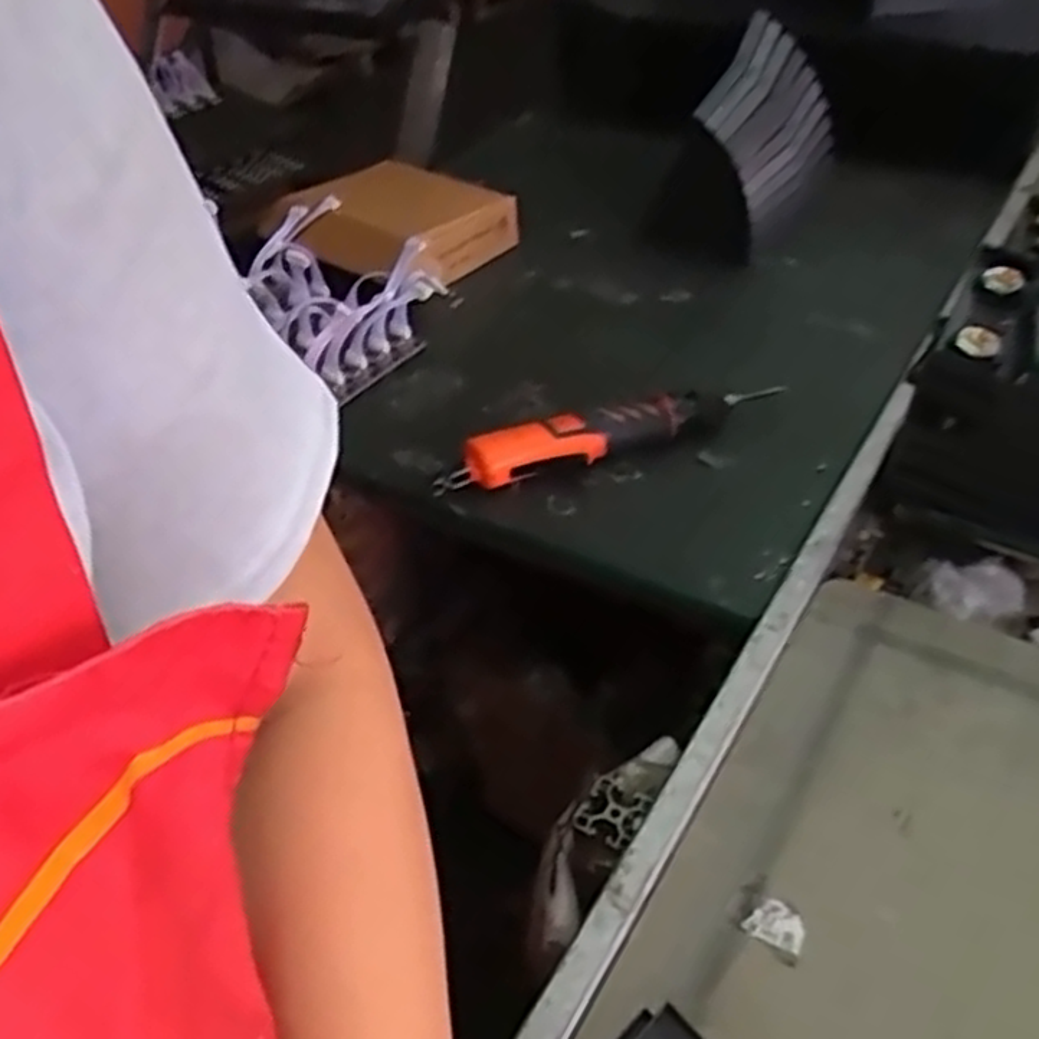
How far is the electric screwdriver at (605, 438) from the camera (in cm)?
82.5
